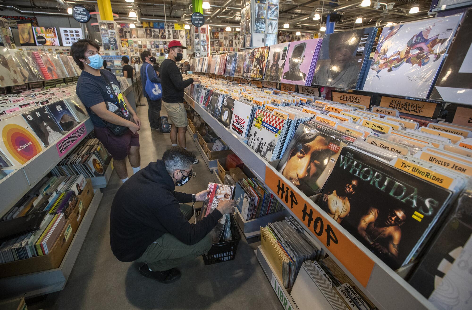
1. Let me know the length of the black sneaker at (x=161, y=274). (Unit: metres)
0.25 m.
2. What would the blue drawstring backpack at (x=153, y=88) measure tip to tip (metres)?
0.50 m.
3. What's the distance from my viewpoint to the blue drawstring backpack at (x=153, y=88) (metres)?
3.68 m.
